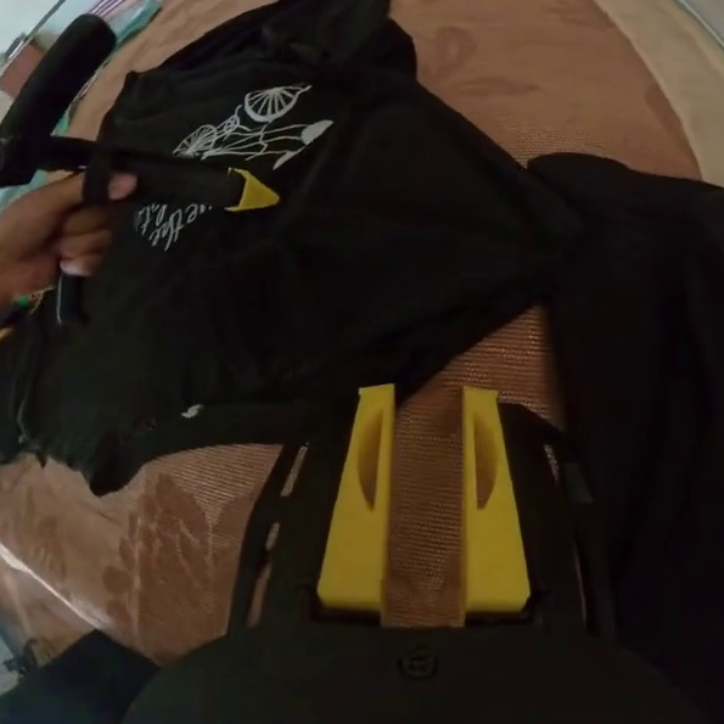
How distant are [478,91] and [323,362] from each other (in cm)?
32.1

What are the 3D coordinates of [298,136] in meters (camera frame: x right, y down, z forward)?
(-0.075, -0.245, 0.338)

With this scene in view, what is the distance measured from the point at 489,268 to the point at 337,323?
126 mm

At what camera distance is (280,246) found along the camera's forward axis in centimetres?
31.8

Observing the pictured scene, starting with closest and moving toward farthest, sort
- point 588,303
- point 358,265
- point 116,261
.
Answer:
point 588,303, point 358,265, point 116,261

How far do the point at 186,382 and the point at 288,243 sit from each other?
0.548 feet

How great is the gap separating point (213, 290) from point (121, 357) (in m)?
0.159

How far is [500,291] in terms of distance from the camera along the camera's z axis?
0.236 meters

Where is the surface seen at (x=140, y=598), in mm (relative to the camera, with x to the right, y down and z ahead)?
(-265, 253, 296)

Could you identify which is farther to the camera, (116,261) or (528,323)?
(116,261)

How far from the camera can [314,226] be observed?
304 millimetres

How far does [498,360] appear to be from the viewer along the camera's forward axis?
0.234m

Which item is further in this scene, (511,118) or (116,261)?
(116,261)

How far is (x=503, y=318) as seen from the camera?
23.5 centimetres

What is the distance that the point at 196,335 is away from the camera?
1.099ft

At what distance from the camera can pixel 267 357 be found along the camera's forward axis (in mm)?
303

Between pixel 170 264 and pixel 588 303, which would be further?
pixel 170 264

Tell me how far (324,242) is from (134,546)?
0.381 metres

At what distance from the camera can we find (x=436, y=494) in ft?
0.779

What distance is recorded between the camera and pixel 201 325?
335mm

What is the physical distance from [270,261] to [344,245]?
7.8cm

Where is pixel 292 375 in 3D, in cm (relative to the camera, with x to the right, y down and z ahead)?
(-5.9, 1.1, 29.0)

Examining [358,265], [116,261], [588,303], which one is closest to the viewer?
[588,303]
